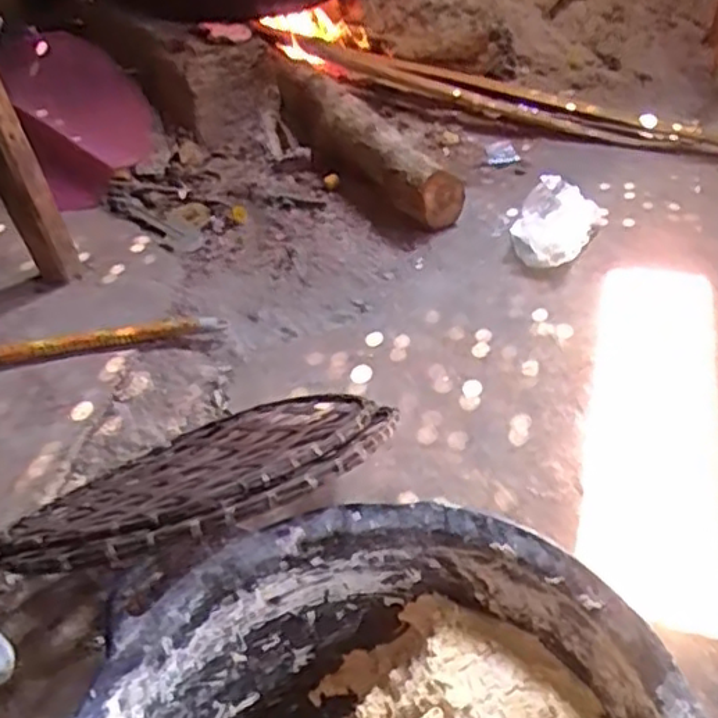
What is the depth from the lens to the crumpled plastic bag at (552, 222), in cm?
110.0
